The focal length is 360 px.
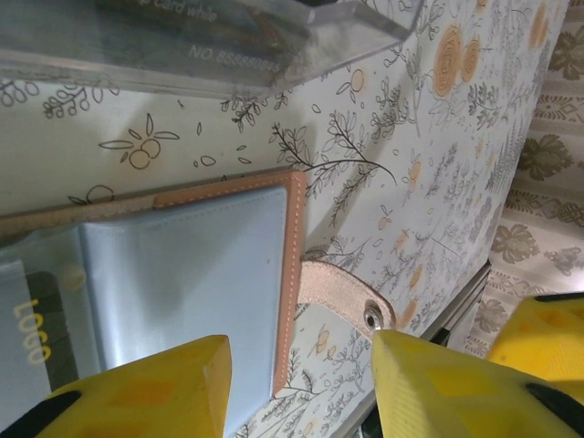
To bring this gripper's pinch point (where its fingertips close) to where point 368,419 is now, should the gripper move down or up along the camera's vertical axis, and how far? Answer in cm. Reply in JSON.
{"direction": "down", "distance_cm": 14.3}

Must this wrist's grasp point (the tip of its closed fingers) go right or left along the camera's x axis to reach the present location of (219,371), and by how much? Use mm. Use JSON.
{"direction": "left", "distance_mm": 19}

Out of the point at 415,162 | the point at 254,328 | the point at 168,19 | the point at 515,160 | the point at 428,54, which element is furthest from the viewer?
the point at 515,160

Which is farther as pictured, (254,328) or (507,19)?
(507,19)

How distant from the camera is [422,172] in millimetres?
233

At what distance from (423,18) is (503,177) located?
1.128 ft

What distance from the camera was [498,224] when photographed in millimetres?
578

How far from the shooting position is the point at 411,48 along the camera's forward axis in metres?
0.17

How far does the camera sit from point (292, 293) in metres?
0.15

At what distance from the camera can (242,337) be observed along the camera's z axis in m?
0.12

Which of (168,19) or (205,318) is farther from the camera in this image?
(205,318)

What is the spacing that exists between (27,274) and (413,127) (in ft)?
0.62

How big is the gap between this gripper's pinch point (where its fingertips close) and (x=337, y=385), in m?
0.16

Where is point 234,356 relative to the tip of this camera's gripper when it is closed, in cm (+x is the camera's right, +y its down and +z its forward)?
(-2.3, 1.3, 3.0)

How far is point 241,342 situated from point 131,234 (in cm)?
6.1

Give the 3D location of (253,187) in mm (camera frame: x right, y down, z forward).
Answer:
(-13, -10, 114)

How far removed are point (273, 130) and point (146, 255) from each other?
5.8 cm

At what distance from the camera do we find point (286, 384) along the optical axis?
0.596 ft

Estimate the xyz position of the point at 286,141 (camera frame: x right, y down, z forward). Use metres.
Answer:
(-0.003, -0.027, 0.126)

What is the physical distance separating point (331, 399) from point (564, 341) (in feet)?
0.53

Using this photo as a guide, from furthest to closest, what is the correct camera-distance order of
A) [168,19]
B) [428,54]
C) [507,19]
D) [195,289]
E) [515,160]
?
[515,160]
[507,19]
[428,54]
[195,289]
[168,19]

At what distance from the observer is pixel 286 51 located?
84 millimetres

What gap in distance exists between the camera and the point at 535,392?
6.0 centimetres

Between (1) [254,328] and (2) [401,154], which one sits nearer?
(1) [254,328]

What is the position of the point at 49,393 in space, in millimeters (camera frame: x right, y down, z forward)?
(-54, 38, 77)

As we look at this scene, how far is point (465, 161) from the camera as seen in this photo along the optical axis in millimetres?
300
